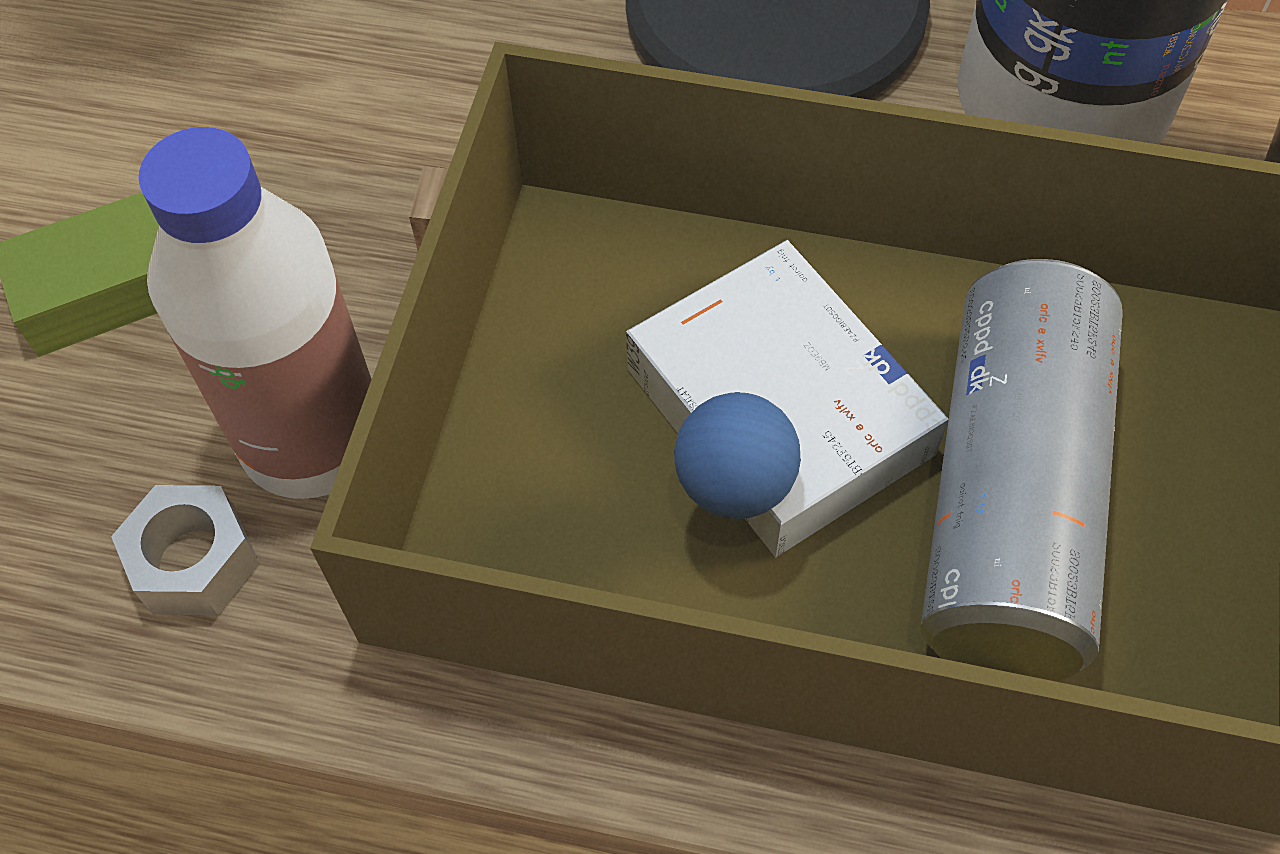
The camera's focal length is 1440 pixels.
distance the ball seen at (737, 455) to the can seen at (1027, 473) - 3.5 inches.
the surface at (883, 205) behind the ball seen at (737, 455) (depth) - 3.8 inches.
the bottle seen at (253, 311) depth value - 16.2 inches.
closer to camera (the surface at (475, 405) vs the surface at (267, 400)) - The surface at (267, 400).
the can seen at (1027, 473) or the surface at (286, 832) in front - The can seen at (1027, 473).
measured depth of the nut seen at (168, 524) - 19.2 inches.
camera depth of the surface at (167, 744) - 18.5 inches.
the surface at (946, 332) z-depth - 20.9 inches.
